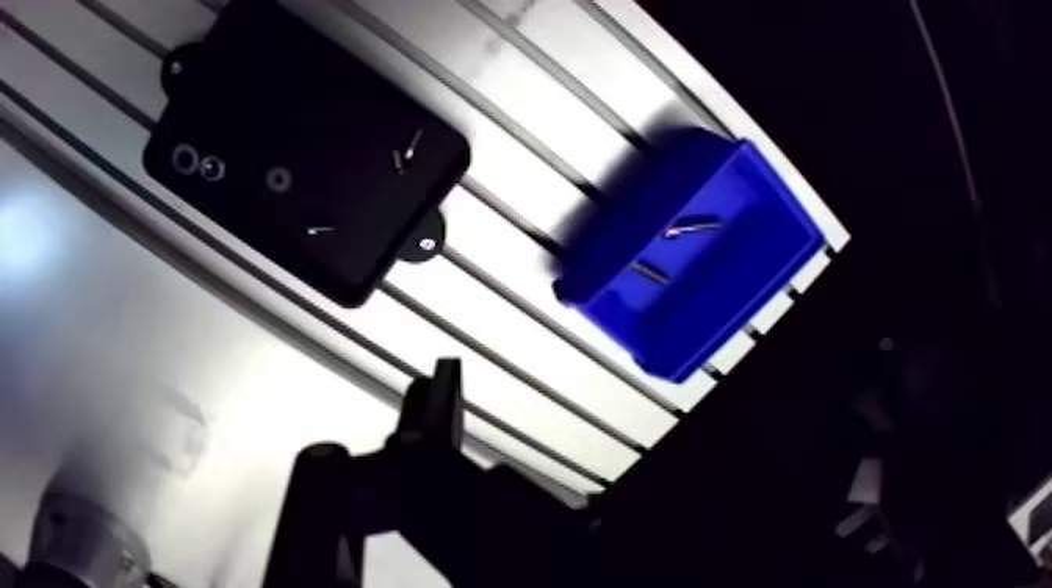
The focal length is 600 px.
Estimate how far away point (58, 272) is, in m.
0.40
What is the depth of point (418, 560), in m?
0.56
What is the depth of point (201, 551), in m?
0.54
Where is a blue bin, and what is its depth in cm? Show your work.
Location: (670, 286)
Edges: (631, 195), (749, 318)
Apparent span = sqrt((749 - 631)^2 + (318 - 195)^2) = 170 px
True span: about 12.1 cm
Depth = focal length * true span / apparent span = 600 * 12.1 / 170 = 42.7 cm
